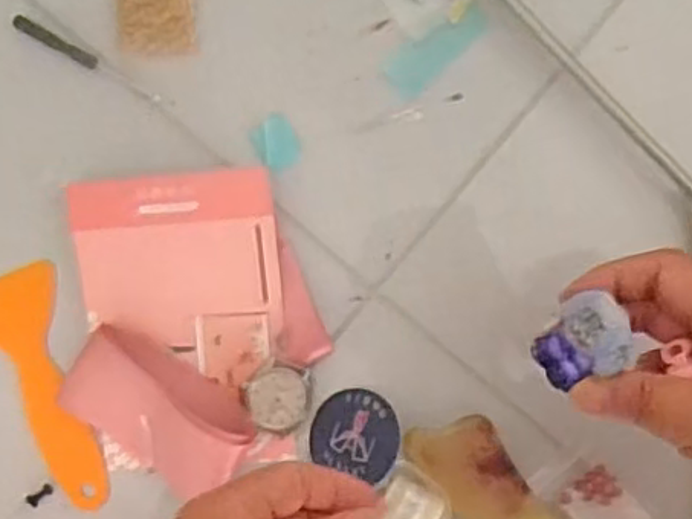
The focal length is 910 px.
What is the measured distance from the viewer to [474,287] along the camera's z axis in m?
0.437

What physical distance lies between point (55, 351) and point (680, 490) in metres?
0.315

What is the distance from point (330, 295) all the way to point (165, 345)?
8.3 centimetres

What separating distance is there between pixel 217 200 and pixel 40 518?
18.8cm

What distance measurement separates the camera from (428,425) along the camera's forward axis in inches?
17.16

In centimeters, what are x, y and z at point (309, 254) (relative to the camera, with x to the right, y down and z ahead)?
(-1.8, -0.2, 43.3)

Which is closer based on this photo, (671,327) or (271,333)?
(671,327)

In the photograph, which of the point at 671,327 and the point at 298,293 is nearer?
the point at 671,327

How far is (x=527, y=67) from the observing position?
42.5 cm

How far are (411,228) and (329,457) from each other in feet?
0.383

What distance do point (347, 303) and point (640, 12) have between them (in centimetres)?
18.8

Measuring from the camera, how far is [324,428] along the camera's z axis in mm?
436

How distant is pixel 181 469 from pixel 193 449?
0.014 m

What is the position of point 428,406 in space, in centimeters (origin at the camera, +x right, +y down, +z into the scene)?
(4.0, 7.2, 43.6)

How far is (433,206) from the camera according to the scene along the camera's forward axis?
435mm

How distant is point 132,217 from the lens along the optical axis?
1.382ft

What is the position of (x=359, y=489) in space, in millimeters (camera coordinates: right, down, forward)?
(6, 95, 368)

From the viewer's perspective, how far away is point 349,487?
14.44 inches

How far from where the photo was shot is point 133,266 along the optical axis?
42.8cm

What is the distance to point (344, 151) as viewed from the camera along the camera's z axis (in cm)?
43.4
